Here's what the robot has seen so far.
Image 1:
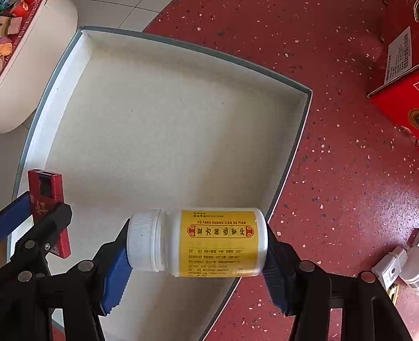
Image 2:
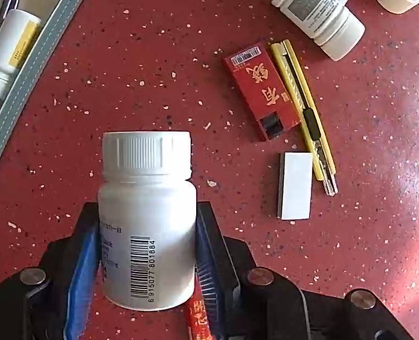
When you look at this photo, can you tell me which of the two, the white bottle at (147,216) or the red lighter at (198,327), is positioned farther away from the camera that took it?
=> Of the white bottle at (147,216) and the red lighter at (198,327), the one sitting further away is the red lighter.
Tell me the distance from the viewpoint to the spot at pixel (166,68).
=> The scene depth at the spot at pixel (166,68) is 24.7 cm.
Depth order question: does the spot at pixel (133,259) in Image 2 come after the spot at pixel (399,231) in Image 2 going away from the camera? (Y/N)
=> N
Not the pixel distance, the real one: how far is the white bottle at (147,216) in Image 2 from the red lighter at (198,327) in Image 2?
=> A string stretched from the white bottle at (147,216) in Image 2 to the red lighter at (198,327) in Image 2 would measure 18.9 cm.
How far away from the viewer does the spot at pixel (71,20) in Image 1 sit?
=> From where the picture was taken, the spot at pixel (71,20) in Image 1 is about 63.0 cm away.
